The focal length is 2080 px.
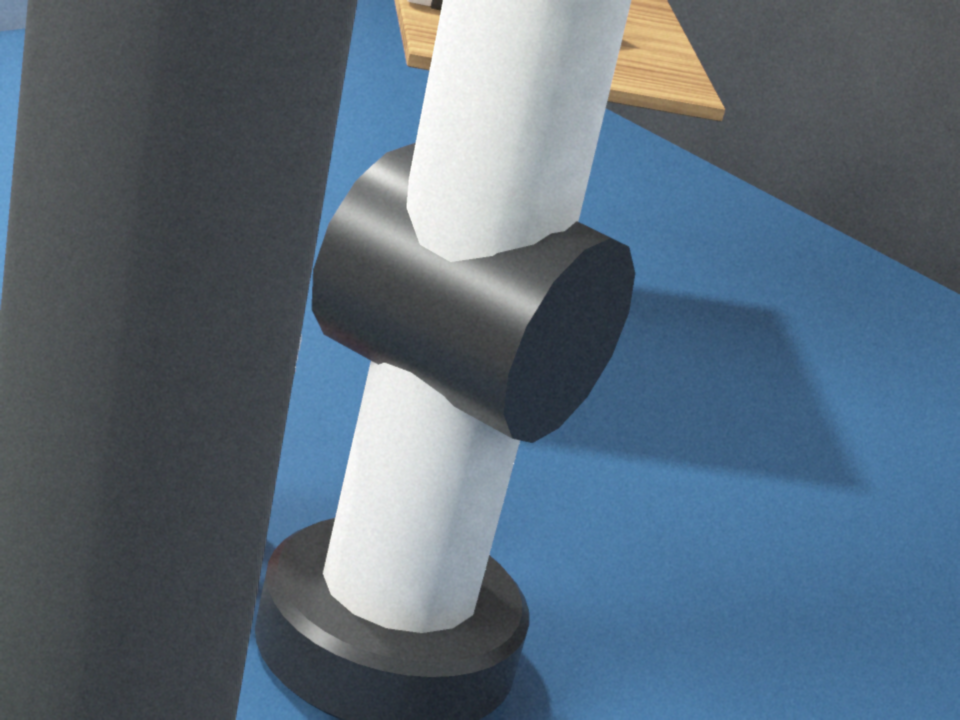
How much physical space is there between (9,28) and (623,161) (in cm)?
41.4

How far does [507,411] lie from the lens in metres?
0.74

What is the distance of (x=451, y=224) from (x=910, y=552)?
393 mm

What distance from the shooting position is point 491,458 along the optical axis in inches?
30.77

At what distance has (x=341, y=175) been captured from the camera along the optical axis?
1.27 metres

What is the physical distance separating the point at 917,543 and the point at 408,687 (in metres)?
0.34

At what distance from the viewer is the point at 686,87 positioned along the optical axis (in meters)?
1.03

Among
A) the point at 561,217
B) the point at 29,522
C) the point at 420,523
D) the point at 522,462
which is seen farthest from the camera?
the point at 522,462

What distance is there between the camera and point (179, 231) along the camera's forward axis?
34.9 centimetres

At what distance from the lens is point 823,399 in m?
1.15

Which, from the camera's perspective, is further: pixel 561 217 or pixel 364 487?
pixel 364 487

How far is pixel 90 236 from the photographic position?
0.35m

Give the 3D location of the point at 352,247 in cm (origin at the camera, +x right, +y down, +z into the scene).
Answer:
(-4.6, -4.1, 75.4)

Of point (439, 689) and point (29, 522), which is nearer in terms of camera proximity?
point (29, 522)

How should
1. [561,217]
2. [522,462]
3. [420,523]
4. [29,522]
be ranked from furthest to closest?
[522,462] > [420,523] > [561,217] > [29,522]

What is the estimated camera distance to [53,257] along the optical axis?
1.171 feet

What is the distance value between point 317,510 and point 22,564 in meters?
0.55

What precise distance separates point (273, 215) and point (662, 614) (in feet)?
1.96

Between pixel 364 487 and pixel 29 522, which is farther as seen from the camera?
pixel 364 487

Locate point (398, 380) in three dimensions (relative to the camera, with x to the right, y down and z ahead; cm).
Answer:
(-3.0, 0.8, 76.9)

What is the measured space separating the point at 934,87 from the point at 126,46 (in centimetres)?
103.9

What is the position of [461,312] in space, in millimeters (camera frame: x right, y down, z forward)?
(-7, -17, 733)

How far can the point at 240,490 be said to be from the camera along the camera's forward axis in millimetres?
386
